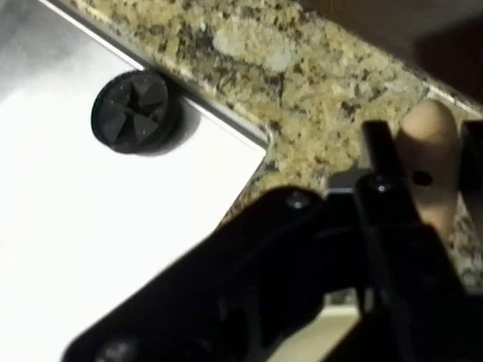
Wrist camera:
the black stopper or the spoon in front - the spoon
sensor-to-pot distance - 0.325 meters
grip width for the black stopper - 0.088 meters
